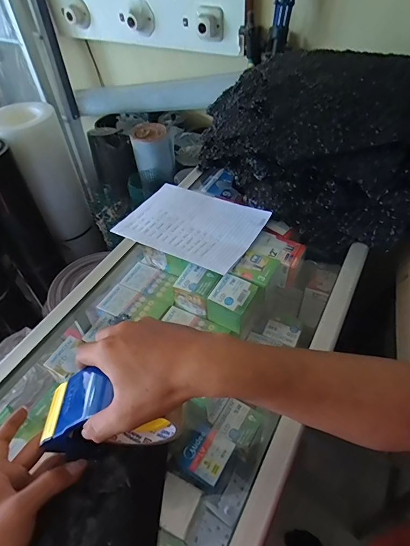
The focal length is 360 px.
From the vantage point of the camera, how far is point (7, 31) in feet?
4.600

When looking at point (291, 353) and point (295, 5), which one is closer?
point (291, 353)

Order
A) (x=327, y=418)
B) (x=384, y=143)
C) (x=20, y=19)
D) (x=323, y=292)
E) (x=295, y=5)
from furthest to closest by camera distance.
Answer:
(x=20, y=19), (x=295, y=5), (x=323, y=292), (x=384, y=143), (x=327, y=418)

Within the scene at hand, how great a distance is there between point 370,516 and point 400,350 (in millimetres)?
985

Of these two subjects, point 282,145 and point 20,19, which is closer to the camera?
point 282,145

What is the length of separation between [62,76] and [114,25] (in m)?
0.374

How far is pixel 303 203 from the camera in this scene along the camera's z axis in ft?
2.156

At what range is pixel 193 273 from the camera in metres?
0.599

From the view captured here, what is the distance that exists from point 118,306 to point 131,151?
0.631 meters

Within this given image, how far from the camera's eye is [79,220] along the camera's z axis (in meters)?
1.508

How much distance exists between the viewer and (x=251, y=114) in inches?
25.95

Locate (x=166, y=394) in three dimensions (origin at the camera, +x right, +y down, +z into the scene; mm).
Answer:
(-29, 91, 269)

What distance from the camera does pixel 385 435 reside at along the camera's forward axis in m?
0.307

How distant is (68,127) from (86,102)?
0.144m

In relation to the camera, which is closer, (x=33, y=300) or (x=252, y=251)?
(x=252, y=251)

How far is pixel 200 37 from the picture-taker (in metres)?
1.156

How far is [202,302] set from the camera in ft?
1.888

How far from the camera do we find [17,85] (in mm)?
1646

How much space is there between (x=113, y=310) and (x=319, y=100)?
0.510 metres

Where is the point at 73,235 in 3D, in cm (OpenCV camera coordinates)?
(-55.4, -15.7, 150.8)

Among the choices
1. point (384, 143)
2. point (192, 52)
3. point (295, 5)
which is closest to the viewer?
point (384, 143)

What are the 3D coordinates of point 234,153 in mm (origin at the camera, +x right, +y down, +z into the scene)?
(54, -217, 654)

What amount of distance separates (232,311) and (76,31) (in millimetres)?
1416
